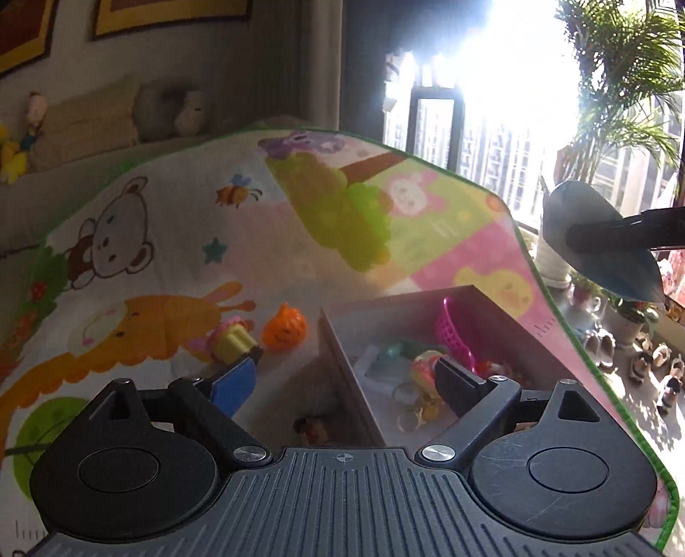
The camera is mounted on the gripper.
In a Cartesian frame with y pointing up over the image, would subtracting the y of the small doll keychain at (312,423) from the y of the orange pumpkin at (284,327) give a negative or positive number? positive
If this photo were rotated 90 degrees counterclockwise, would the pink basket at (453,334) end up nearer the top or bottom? top
